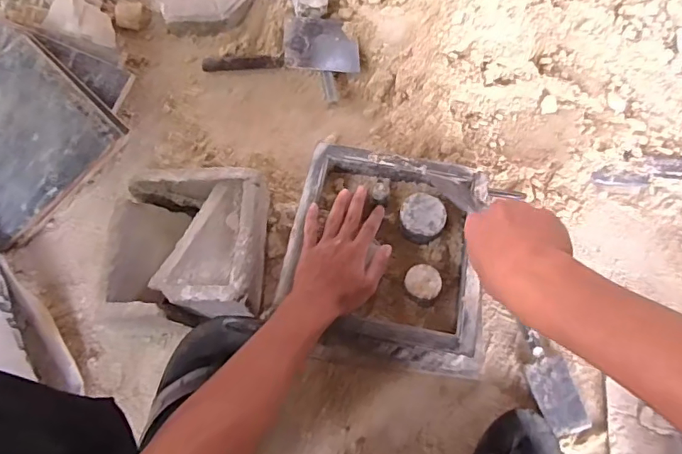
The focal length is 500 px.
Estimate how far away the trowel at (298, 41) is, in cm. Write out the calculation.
Edges: (203, 61), (360, 64)
Physical size ≈ 28.3 cm
Apparent size = √((360 − 203)² + (64 − 61)²) = 157 px
Depth = focal length × physical size / apparent size = 500 × 28.3 / 157 = 90.1 cm
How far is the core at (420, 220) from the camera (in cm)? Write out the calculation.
Edges: (423, 192), (423, 243)
Physical size ≈ 6.9 cm
Apparent size = 243 − 192 = 51 px
Depth = focal length × physical size / apparent size = 500 × 6.9 / 51 = 67.6 cm
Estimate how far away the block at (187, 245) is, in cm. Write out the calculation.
Edges: (109, 245), (265, 245)
Physical size ≈ 22.6 cm
Apparent size = 265 − 109 = 156 px
Depth = focal length × physical size / apparent size = 500 × 22.6 / 156 = 72.4 cm
